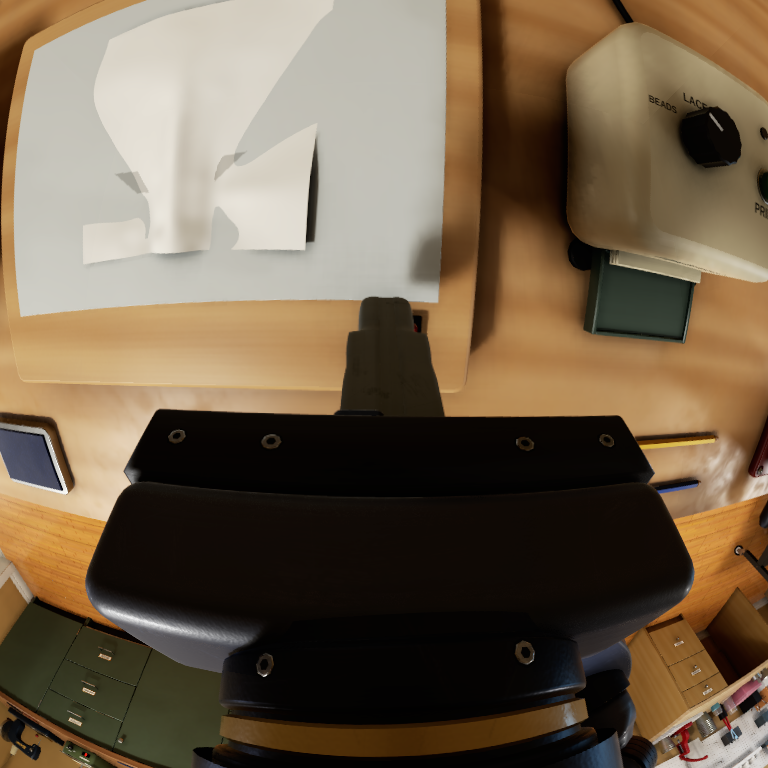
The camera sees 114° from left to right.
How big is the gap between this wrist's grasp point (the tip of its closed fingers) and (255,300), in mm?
73

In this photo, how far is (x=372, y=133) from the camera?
160 mm

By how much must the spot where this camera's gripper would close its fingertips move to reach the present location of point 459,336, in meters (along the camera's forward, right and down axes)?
(0.037, 0.039, 0.003)

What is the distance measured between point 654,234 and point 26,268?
0.364 meters

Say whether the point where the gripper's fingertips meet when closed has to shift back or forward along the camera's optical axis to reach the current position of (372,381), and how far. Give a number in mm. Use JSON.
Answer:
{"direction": "back", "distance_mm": 53}

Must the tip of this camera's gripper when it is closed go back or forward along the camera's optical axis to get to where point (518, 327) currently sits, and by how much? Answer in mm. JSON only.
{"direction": "forward", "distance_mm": 71}

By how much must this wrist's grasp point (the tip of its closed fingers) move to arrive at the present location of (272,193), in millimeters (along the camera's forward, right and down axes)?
(3, -54, -64)

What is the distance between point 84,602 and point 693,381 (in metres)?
2.846

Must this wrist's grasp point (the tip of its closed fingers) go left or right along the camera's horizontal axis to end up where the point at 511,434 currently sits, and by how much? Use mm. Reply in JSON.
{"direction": "right", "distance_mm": 26}

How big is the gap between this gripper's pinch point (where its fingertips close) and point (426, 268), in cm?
4.3

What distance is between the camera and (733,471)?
0.292m

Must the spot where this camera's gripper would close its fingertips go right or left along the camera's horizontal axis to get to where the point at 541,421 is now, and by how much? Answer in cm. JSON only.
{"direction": "right", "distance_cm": 3.4}

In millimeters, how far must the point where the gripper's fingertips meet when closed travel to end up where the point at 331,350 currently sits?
47

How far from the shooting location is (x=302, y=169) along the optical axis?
0.162 meters

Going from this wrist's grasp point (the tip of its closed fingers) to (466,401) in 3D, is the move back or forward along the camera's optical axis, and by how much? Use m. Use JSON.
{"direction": "forward", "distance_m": 0.088}

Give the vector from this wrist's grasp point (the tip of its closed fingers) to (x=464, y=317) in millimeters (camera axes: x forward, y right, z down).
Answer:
(33, 42, -6)

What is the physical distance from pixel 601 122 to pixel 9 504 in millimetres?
2621

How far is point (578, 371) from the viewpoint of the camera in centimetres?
24.5

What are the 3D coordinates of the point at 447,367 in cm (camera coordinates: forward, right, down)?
(20.4, 3.4, -0.9)

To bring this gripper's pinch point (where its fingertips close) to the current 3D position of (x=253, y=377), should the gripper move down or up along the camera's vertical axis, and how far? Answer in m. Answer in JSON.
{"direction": "down", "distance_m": 0.025}
